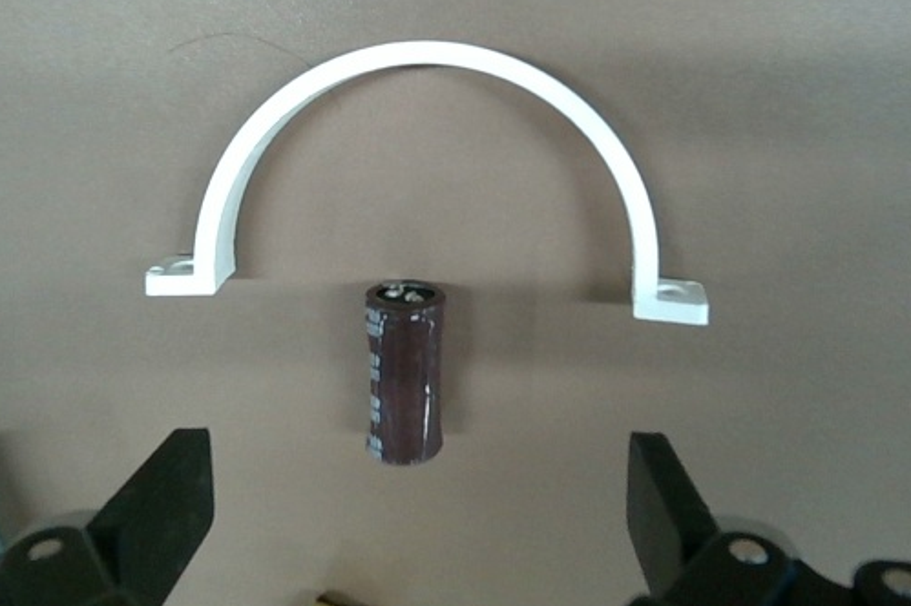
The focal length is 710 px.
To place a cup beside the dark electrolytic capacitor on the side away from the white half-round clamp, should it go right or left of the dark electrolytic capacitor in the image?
Right

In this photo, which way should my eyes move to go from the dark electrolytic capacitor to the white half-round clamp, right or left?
Left

